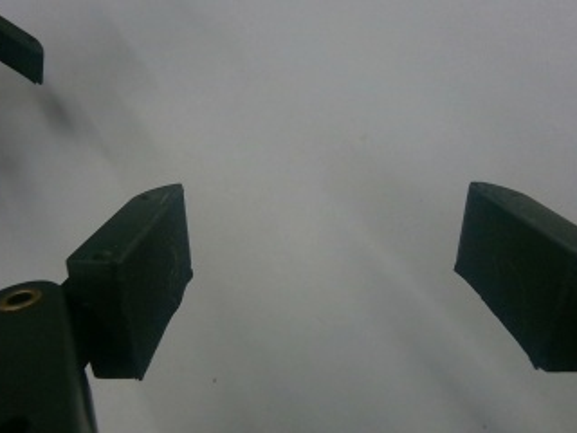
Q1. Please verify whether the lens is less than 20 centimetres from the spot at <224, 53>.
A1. nope

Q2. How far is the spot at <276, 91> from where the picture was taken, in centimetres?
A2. Its depth is about 23.2 centimetres.

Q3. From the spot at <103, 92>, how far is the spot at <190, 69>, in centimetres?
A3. Approximately 6.9 centimetres.

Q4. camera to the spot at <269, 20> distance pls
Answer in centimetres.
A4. It's about 25.6 centimetres away.

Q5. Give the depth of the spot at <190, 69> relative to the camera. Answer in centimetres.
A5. 26.2 centimetres or so.

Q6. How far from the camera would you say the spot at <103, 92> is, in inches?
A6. The camera is 11.0 inches from the spot at <103, 92>.

